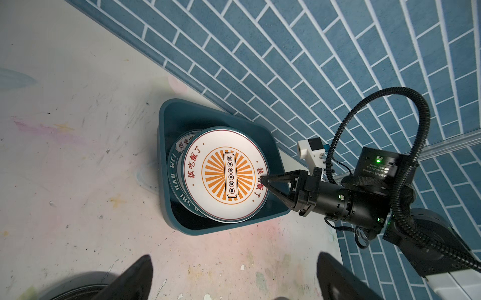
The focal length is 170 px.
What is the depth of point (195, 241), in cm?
33.8
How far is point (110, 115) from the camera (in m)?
0.32
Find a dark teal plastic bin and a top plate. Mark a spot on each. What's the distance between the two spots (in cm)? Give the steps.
Dark teal plastic bin: at (183, 116), depth ≈ 37.7 cm
Top plate: at (224, 165), depth ≈ 35.4 cm
Offset in the image plane ≈ 14.0 cm
Depth offset = 37.7 - 35.4 = 2.3 cm
Distance = √(offset in the image plane² + depth offset²) = √(14.0² + 2.3²) = 14.2 cm
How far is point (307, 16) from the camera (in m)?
0.35
